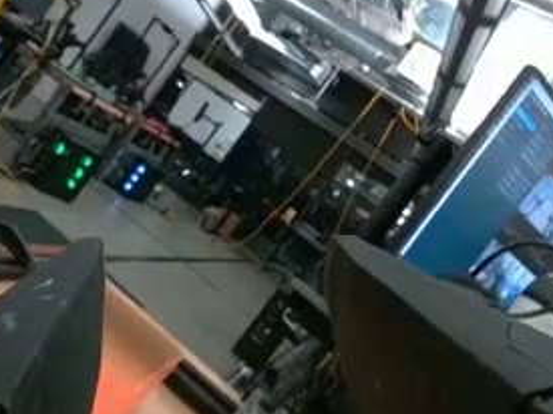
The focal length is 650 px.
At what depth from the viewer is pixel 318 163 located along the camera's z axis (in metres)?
5.800

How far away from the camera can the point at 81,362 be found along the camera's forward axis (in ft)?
0.278

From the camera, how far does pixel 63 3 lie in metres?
4.364

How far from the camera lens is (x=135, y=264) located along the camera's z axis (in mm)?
4448

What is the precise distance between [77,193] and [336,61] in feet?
7.759

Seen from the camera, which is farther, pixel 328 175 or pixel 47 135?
pixel 328 175

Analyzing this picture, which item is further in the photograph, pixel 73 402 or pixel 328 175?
pixel 328 175

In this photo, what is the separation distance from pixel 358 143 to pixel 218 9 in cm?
168.8

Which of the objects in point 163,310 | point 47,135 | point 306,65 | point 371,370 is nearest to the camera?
point 371,370

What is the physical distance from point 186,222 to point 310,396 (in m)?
4.999

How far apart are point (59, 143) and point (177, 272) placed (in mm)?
1362

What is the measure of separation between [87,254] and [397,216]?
4.142 ft

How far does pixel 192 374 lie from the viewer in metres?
0.803

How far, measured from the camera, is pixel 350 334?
0.325ft

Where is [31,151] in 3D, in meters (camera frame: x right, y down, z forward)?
(-1.747, -0.389, 4.414)

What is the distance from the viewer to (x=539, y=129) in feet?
4.226

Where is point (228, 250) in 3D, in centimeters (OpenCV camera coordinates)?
(-44.8, 37.7, 582.0)

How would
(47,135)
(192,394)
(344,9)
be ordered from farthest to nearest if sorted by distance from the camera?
(344,9) > (47,135) > (192,394)

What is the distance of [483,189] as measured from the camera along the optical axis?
1247 mm

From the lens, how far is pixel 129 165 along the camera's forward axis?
5.451 m

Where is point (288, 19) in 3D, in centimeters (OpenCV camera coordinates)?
(8.4, -153.6, 533.4)

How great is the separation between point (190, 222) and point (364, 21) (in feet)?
7.185

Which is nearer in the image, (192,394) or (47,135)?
(192,394)
